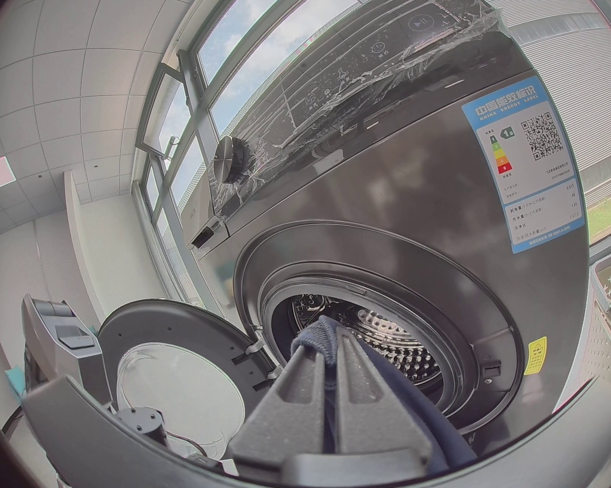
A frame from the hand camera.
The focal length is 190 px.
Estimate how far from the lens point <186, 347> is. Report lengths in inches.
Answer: ~12.9 in
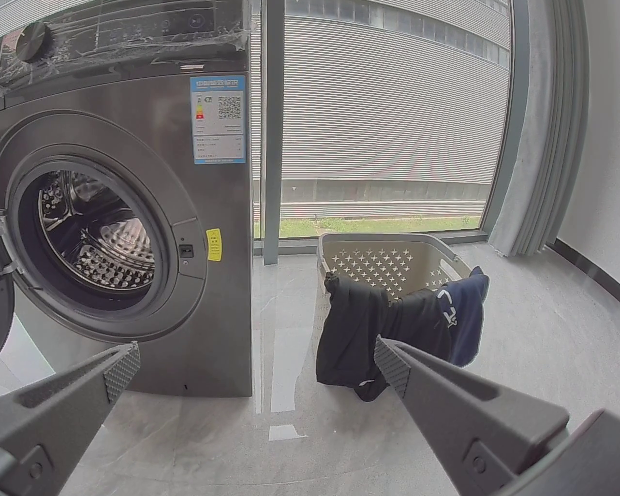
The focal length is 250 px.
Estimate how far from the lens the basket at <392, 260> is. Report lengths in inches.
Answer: ~31.0 in
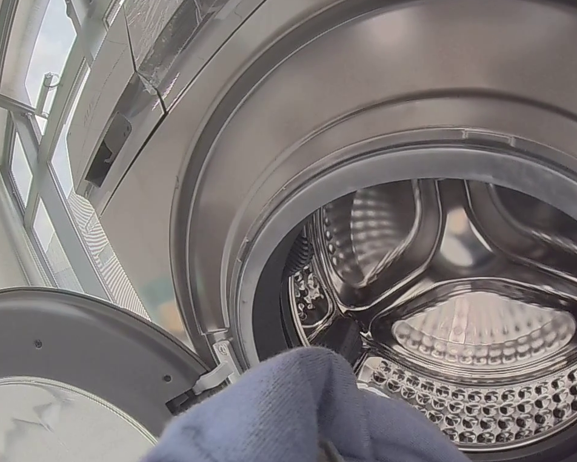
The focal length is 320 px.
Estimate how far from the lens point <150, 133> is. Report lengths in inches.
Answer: ~9.1 in
